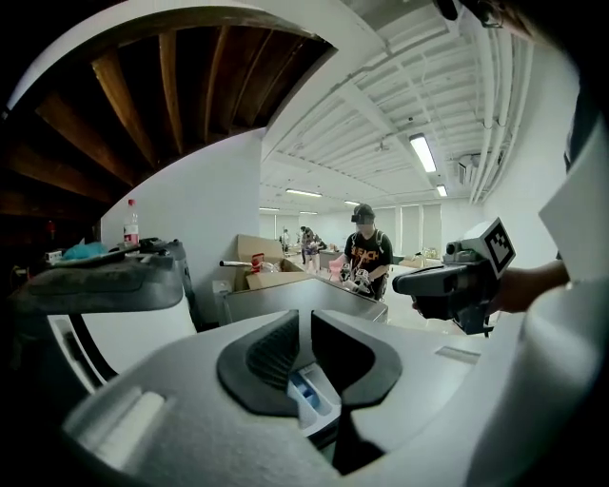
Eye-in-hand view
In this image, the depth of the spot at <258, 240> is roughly 1.709 m.
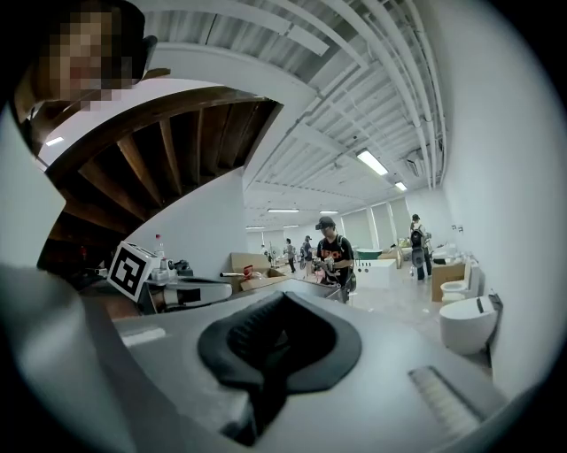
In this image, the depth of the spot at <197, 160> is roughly 1.182 m.
